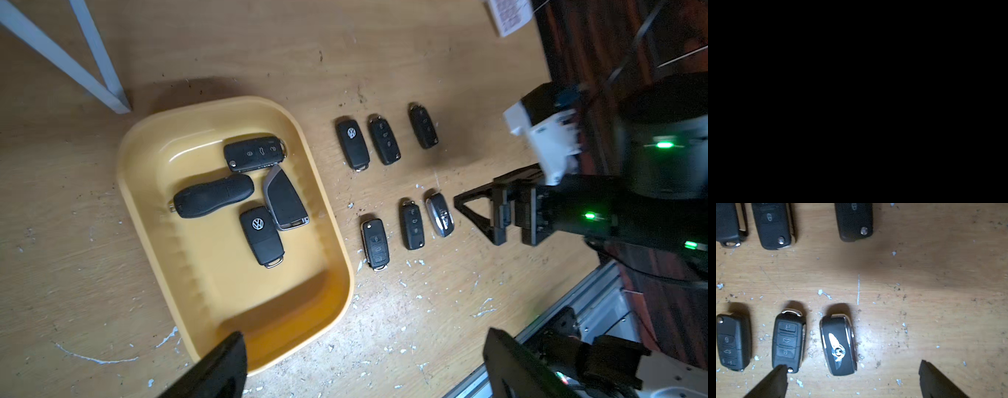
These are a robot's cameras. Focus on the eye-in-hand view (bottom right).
Determine which is closer to the fingertips between the three-button key located at (787, 339) and the silver winged emblem located at (838, 346). Answer in a sentence. The silver winged emblem is nearer.
